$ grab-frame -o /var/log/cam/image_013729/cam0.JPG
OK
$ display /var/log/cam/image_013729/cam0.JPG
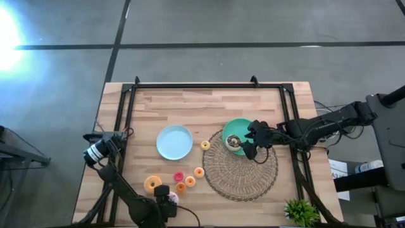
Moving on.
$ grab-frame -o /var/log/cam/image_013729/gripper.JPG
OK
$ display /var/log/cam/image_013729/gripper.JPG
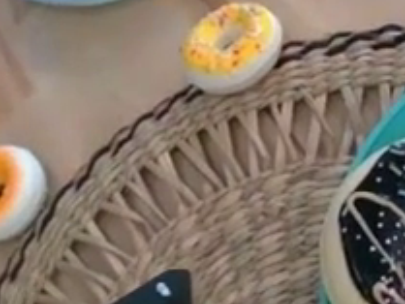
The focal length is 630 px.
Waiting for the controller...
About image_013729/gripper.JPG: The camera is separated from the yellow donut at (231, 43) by 0.292 m.
